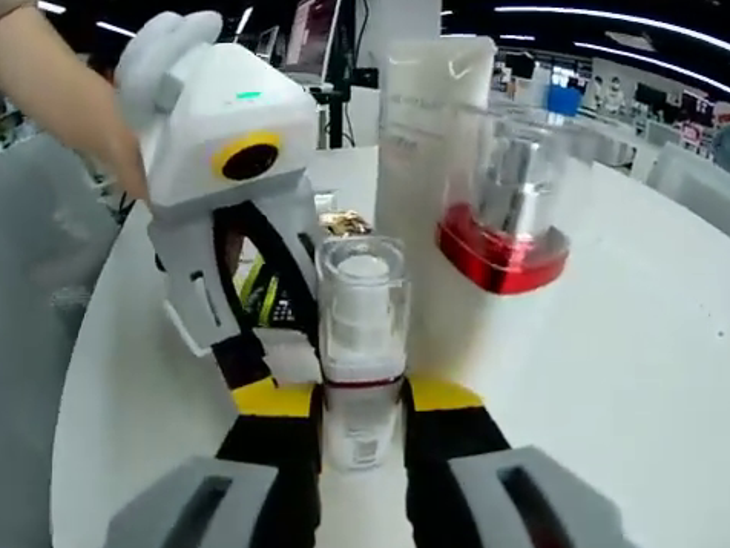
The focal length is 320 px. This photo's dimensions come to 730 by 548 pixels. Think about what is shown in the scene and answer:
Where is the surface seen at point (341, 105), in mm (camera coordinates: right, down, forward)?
(-60, -422, 729)

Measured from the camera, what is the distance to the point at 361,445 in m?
0.113

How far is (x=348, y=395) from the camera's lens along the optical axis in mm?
100

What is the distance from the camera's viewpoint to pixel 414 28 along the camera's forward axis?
361.4cm

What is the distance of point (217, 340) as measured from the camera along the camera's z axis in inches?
5.13

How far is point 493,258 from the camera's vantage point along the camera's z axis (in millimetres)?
84

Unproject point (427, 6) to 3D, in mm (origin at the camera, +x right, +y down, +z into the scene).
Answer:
(946, -3893, 3474)

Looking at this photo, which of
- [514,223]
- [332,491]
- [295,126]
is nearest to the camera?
[514,223]

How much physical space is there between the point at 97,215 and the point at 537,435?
502 mm

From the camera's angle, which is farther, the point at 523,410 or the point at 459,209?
the point at 523,410

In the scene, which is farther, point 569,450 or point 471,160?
point 569,450

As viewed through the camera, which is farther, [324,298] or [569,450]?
[569,450]

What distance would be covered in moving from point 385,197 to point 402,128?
0.104 ft

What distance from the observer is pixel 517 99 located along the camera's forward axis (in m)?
2.351

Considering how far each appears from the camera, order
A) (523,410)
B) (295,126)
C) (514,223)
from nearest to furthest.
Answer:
(514,223), (295,126), (523,410)

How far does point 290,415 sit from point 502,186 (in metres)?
0.089

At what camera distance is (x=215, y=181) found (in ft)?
0.362

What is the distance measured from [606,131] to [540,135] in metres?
2.814

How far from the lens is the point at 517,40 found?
12.988 ft

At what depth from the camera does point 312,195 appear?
6.55 inches

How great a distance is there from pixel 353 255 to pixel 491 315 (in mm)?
44

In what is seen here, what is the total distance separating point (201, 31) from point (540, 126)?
12.6 cm

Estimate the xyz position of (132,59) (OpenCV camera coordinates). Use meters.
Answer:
(-0.083, -0.073, 0.072)
